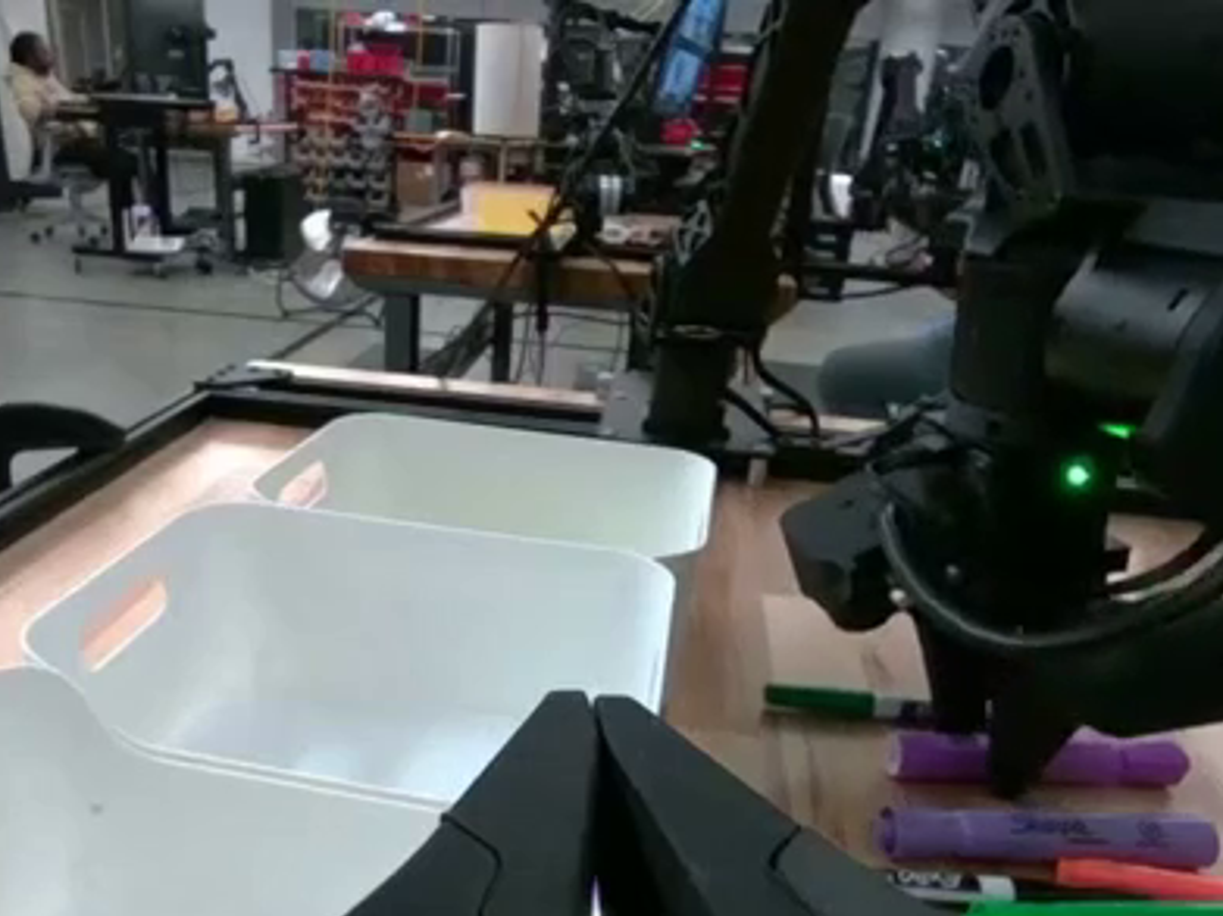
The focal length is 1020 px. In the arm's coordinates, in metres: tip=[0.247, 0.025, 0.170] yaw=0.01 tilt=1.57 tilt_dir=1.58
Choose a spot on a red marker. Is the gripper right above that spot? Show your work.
Red marker: at (1083, 873)
Going straight down, the gripper lands: below the image
Error right in the image ≈ 0.191 m
Error up in the image ≈ 0.190 m
Image right, in the arm's axes = (cos(yaw), sin(yaw)) = (cos(0.01), sin(0.01)) = (1.000, 0.010)
Image up, in the arm's axes = (-sin(yaw), cos(yaw)) = (-0.010, 1.000)
Move = error right · image right + error up · image up = 0.191 · (1.000, 0.010) + 0.190 · (-0.010, 1.000) = (0.189, 0.192) m
New position = tip + move = (0.247, 0.025) + (0.189, 0.192) = (0.436, 0.217) m
Distance to move = √(0.189² + 0.192²) = 0.269 m
Lined up (within 0.02 m)? 0.269 ≥ 0.02, so no
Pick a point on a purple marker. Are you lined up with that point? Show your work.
Purple marker: at (924, 833)
Going straight down, the gripper lands: below the image
Error right in the image ≈ 0.140 m
Error up in the image ≈ 0.204 m
Image right, in the arm's axes = (cos(yaw), sin(yaw)) = (cos(0.01), sin(0.01)) = (1.000, 0.010)
Image up, in the arm's axes = (-sin(yaw), cos(yaw)) = (-0.010, 1.000)
Move = error right · image right + error up · image up = 0.140 · (1.000, 0.010) + 0.204 · (-0.010, 1.000) = (0.138, 0.205) m
New position = tip + move = (0.247, 0.025) + (0.138, 0.205) = (0.385, 0.230) m
Distance to move = √(0.138² + 0.205²) = 0.247 m
Lined up (within 0.02 m)? 0.247 ≥ 0.02, so no
